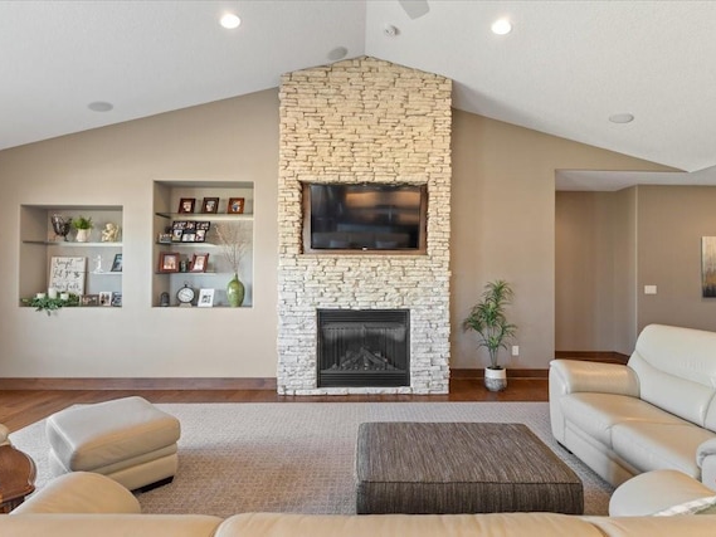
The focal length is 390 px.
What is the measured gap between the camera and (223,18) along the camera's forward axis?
10.8 ft

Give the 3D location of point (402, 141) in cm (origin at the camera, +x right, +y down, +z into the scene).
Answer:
(50, -144, 439)

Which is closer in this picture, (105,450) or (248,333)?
(105,450)

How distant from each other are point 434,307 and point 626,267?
3402 mm

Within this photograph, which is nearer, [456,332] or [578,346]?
[456,332]

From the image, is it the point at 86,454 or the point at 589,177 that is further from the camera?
the point at 589,177

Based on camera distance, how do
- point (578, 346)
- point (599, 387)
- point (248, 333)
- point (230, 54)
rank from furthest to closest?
point (578, 346) → point (248, 333) → point (230, 54) → point (599, 387)

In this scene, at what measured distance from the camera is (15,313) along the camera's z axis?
4492 millimetres

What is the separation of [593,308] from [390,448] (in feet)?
17.0

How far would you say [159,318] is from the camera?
4.52m

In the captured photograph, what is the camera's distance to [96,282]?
491 cm

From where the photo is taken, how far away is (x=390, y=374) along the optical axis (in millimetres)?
4400

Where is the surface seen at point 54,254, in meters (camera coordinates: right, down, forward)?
(-3.78, -0.17, 4.90)

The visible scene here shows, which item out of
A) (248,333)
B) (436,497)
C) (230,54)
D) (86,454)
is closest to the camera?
(436,497)

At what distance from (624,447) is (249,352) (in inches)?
143

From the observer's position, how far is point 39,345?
4494 millimetres

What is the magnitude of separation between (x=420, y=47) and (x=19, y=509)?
4.33 metres

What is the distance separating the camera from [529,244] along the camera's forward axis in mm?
4789

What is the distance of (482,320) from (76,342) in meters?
4.73

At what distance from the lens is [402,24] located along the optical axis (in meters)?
3.62

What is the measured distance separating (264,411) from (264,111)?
3.38 m

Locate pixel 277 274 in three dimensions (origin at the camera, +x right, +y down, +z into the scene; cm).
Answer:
(-93, 7, 451)

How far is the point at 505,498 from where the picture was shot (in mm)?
1677
